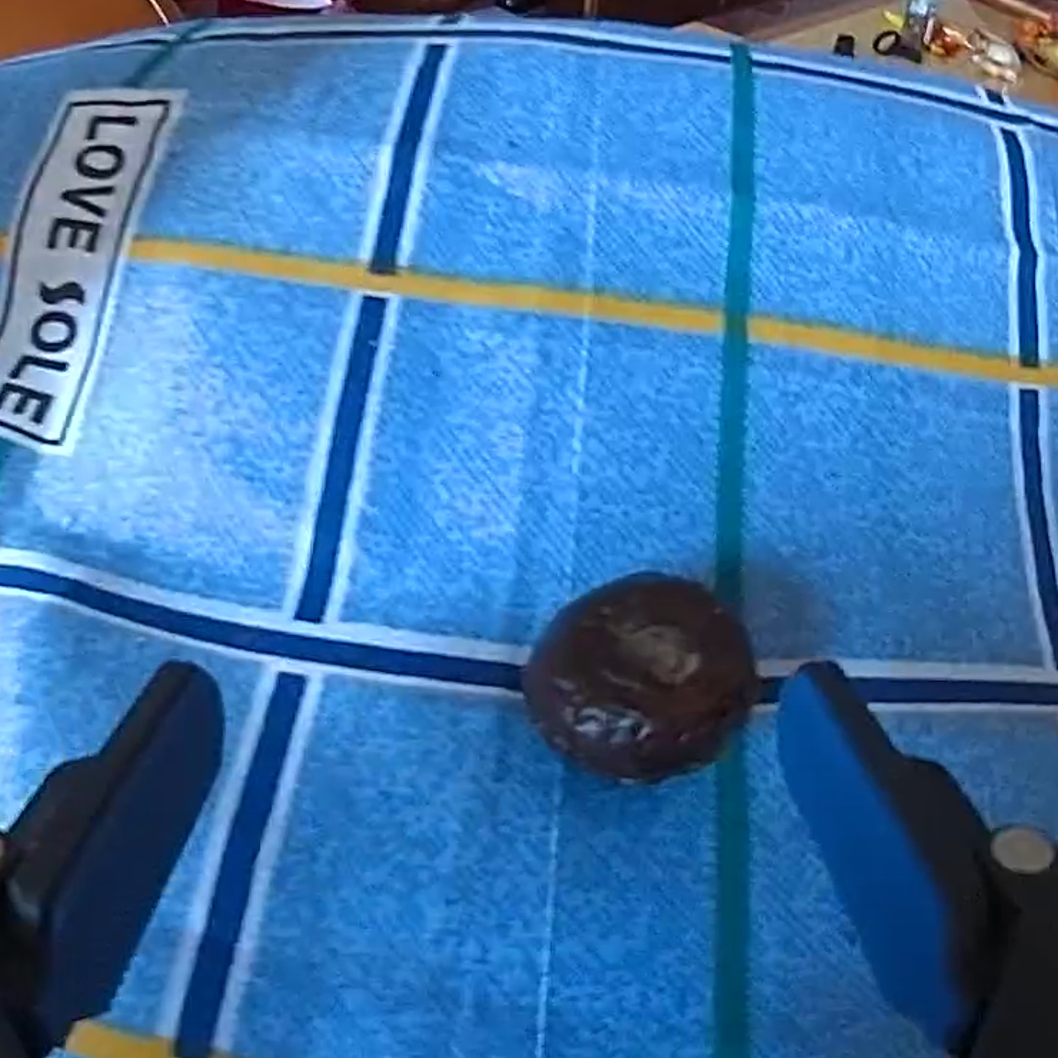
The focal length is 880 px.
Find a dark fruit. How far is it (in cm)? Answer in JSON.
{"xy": [642, 676], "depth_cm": 12.9}
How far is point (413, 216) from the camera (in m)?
0.191
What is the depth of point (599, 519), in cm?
17.0
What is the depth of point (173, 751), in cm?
9.4
